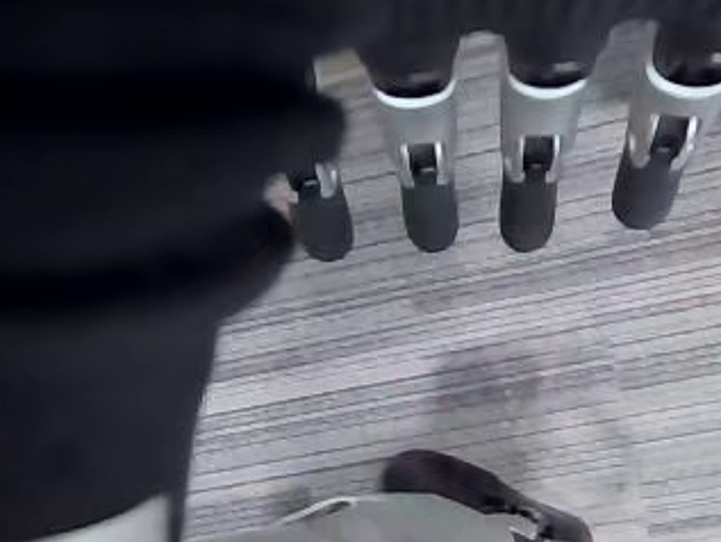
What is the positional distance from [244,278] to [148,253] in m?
0.012

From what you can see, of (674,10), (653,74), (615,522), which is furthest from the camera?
(615,522)

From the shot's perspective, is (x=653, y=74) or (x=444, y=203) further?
(x=444, y=203)

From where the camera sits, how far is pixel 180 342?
0.065 meters

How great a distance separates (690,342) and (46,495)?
1.989 ft

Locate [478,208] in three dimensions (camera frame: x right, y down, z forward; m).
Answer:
(0.106, -0.055, 0.649)

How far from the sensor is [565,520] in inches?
22.33

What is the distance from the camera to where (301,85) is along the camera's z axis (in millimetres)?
68

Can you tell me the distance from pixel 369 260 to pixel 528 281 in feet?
0.477

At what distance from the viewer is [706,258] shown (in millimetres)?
593

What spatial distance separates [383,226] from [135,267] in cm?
61.2

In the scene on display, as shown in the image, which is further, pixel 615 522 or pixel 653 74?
pixel 615 522

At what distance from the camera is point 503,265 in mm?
635

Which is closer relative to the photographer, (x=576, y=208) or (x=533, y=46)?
(x=533, y=46)

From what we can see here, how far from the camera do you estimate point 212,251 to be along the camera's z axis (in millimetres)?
64

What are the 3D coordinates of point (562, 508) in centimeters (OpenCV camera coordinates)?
(17.3, 20.3, 58.7)

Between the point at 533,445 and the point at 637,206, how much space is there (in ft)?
1.450

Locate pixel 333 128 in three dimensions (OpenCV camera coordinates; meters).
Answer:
(-0.003, -0.014, 0.078)

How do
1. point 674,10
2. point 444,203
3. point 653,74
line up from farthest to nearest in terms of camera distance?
point 444,203
point 653,74
point 674,10

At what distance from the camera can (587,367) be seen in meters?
0.602

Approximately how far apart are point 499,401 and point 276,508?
22.7cm

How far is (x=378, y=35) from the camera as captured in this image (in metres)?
0.080

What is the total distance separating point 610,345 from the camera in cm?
60.0
